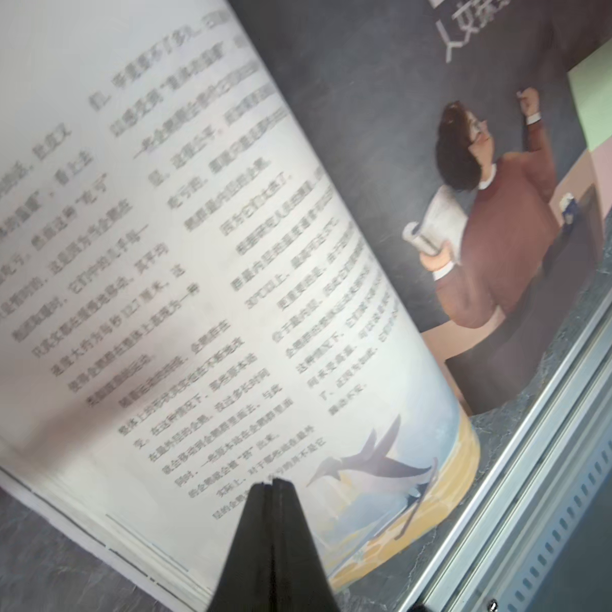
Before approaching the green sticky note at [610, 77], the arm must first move 22.6cm to the right and 11.1cm up.
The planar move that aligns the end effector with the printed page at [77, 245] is 6.4cm to the left and 5.3cm up.
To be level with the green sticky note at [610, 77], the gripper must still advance 20.5cm.
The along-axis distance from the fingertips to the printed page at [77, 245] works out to 4.5cm.
